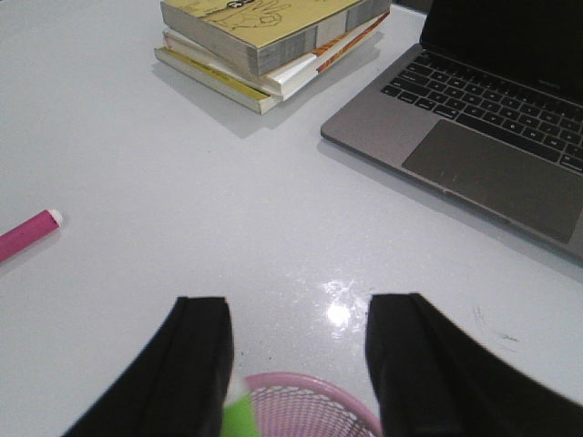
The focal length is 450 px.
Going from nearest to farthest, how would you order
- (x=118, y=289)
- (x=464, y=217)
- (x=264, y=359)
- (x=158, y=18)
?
(x=264, y=359)
(x=118, y=289)
(x=464, y=217)
(x=158, y=18)

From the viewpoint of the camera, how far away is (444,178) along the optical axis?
0.376 meters

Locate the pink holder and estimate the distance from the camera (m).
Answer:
[310, 410], 0.237 m

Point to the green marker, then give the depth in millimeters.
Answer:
(239, 415), 140 millimeters

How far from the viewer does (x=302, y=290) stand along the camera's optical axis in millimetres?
309

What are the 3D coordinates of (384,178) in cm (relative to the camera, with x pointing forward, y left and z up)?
(38.7, -8.3, 2.5)

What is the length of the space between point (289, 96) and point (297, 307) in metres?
0.241

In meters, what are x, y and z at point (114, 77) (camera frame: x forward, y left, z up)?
(0.473, 0.183, 0.137)

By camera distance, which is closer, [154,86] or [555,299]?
[555,299]

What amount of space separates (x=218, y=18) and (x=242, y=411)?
380 millimetres

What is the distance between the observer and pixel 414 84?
467 millimetres

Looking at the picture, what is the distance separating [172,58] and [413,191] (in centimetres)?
28.6

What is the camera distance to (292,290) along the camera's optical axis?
1.014ft

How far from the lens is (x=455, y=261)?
33.0cm

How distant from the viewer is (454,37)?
1.642ft

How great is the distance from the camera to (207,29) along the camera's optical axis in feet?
1.401

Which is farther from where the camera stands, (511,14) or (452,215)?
(511,14)

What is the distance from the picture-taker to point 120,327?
0.287 meters

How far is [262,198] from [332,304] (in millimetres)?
108
